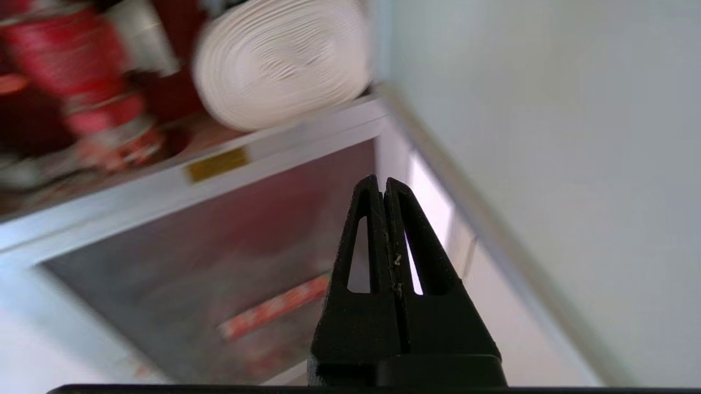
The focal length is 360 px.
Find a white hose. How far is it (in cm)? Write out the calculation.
Pixel: (283, 55)
Edges: (193, 67), (369, 60)
Size in the image = √((369 − 193)² + (67 − 60)²) = 176 px
Actual size ≈ 26.3 cm
Distance from the camera = focal length × actual size / size in the image = 360 × 26.3 / 176 = 53.8 cm
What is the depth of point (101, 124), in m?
0.479
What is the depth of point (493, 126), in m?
0.340
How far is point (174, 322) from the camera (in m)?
0.700
